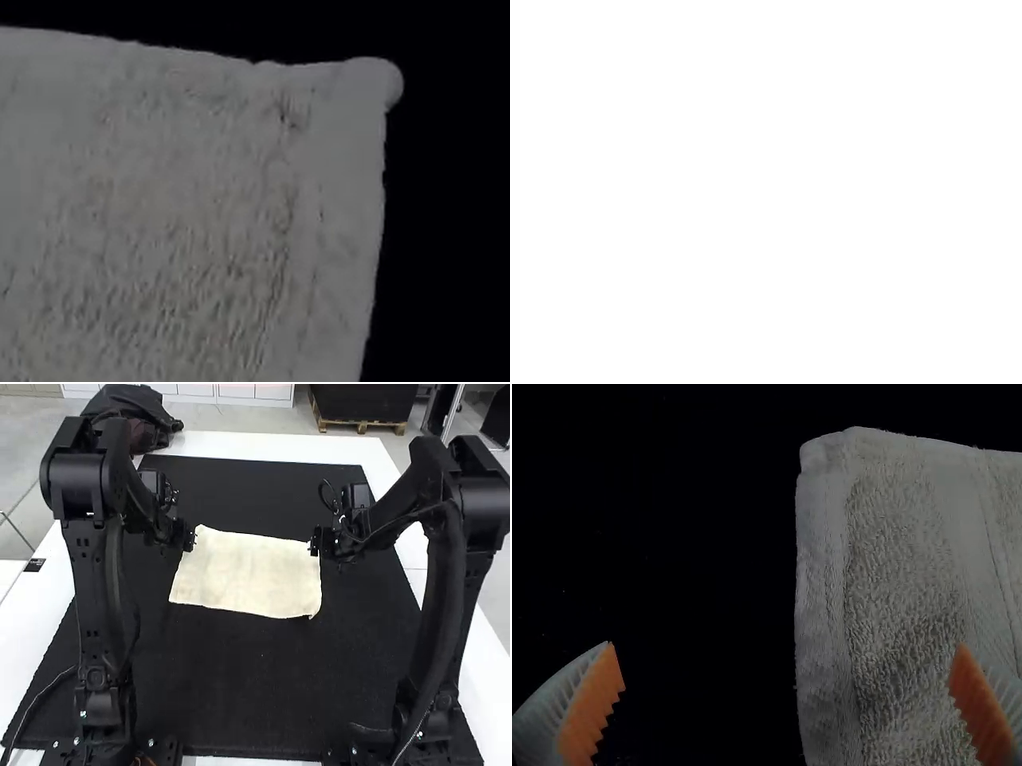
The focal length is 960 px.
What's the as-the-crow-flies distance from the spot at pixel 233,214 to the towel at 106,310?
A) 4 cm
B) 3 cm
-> B) 3 cm
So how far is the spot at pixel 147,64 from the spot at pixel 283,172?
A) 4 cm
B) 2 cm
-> A) 4 cm
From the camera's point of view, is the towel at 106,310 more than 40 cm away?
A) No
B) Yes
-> A) No
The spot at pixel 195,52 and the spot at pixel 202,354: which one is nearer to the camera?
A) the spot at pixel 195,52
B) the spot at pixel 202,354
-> B) the spot at pixel 202,354
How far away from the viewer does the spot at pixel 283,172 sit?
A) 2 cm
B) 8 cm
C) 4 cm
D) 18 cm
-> D) 18 cm
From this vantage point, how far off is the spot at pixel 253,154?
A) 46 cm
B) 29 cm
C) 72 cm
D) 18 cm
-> D) 18 cm
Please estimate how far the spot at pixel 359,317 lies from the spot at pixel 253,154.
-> 4 cm
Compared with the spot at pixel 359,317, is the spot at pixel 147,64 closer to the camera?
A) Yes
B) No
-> B) No
